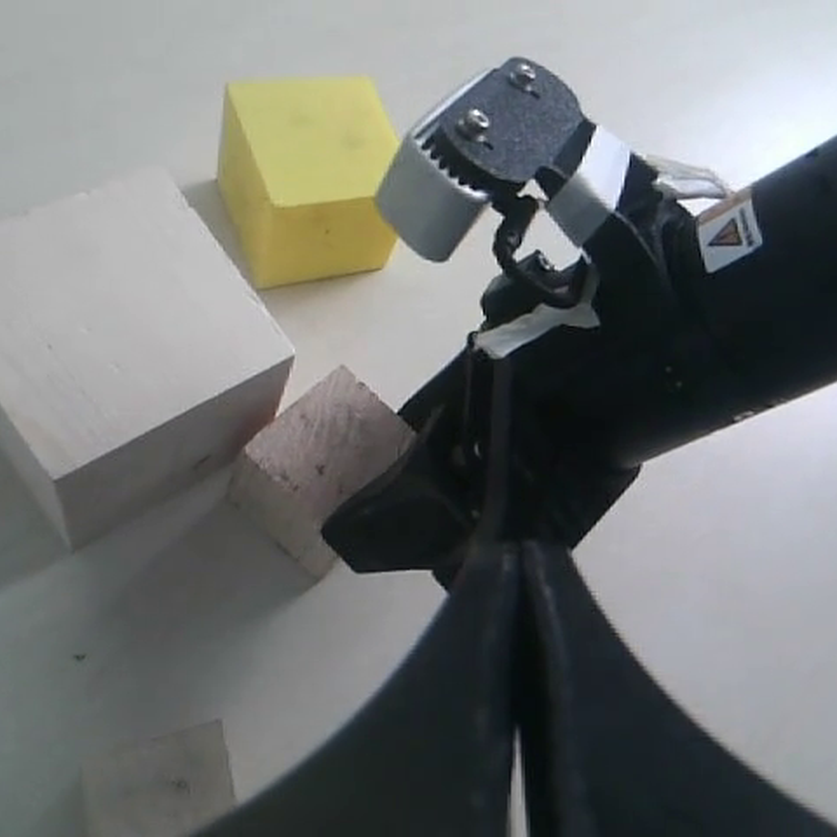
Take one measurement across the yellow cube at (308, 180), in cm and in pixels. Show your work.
Actual span ~ 8.3 cm
Opposite edges: (308, 79), (308, 281)
Apparent span = 281 - 79 = 202 px
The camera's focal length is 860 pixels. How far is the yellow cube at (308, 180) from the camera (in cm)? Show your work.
Distance from the camera = focal length * actual span / apparent span = 860 * 8.3 / 202 = 35.3 cm
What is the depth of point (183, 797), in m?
0.248
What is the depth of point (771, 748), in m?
0.364
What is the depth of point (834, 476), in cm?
44.3
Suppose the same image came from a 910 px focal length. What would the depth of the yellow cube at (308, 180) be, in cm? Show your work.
Distance from the camera = focal length * actual span / apparent span = 910 * 8.3 / 202 = 37.4 cm
